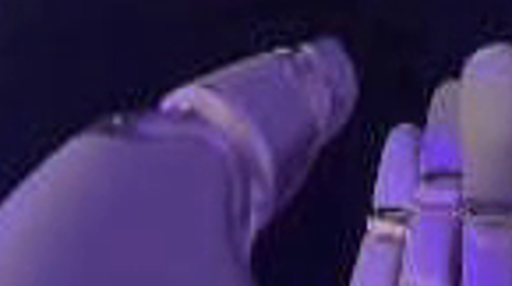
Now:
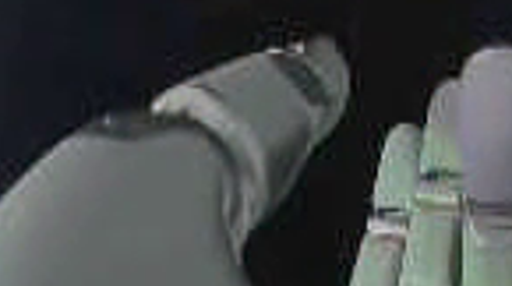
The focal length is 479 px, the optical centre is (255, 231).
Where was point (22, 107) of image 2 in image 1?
[36, 82]
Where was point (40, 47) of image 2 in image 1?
[54, 23]
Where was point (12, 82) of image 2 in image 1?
[26, 57]
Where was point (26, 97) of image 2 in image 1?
[40, 72]
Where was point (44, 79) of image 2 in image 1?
[58, 55]
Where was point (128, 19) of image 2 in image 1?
out of view
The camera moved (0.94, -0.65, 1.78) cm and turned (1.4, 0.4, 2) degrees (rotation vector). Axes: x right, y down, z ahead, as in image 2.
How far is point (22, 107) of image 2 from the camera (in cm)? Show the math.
Match in image 1: (36, 82)
Lens distortion: too large to triangulate
Depth ≈ 104.8 cm
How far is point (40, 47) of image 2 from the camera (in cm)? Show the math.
Match in image 1: (54, 23)
Lens distortion: too large to triangulate
Depth ≈ 110.8 cm
